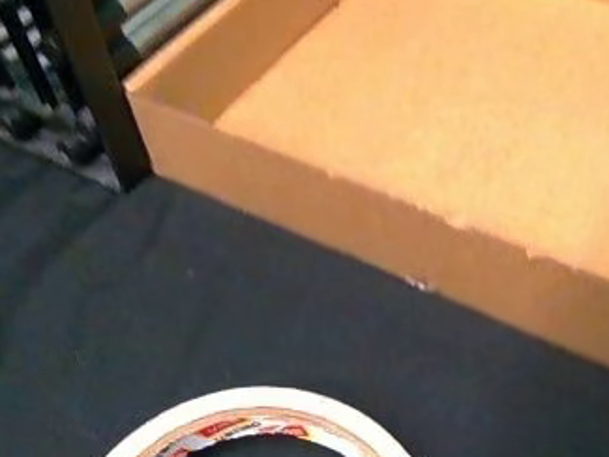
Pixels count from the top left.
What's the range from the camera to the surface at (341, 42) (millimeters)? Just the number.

342

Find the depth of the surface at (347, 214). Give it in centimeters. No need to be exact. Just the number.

24

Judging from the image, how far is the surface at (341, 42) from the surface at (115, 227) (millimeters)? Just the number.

135

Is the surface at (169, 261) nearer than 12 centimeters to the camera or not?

Nope.

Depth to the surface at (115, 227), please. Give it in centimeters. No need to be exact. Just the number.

28

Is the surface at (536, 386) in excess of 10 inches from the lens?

Nope.

